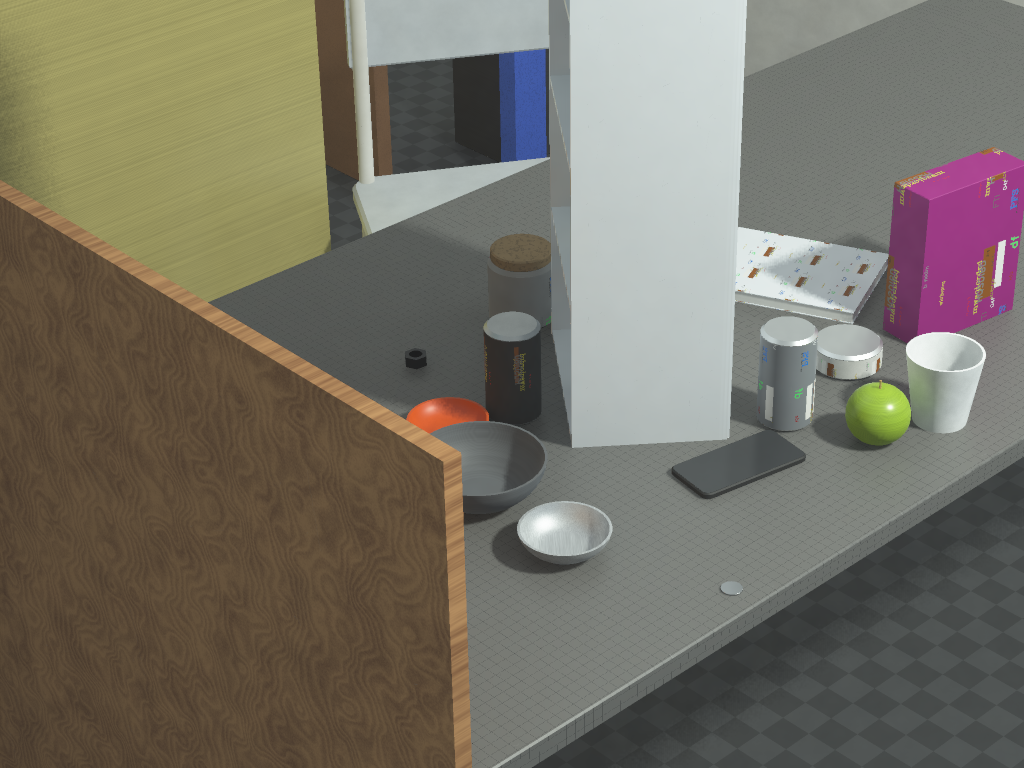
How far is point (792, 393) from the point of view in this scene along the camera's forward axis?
2.547 metres

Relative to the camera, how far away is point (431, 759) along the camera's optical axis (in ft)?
6.742

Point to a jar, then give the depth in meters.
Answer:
(520, 276), 2.741 meters

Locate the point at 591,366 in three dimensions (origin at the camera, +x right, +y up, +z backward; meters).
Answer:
(0.090, 0.020, -2.503)

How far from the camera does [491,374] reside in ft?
8.433

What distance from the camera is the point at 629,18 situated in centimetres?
228.9

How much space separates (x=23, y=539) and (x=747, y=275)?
38.40 inches

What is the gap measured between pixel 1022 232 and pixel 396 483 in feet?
4.477

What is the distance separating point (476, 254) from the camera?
2.968 metres

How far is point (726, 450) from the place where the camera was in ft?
8.308

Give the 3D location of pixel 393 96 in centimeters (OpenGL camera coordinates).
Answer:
(-29.5, 71.6, -551.8)

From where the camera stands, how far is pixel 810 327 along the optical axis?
2.542 metres

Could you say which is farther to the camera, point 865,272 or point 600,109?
point 865,272

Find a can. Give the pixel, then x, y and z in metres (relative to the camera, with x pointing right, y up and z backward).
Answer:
[787,373], at (0.315, 0.012, -2.533)

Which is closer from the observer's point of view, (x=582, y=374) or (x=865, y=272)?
(x=582, y=374)

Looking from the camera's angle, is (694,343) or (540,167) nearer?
(694,343)

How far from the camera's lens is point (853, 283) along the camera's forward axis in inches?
112.13

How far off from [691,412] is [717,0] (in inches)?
19.71

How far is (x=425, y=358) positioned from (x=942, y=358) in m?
0.622
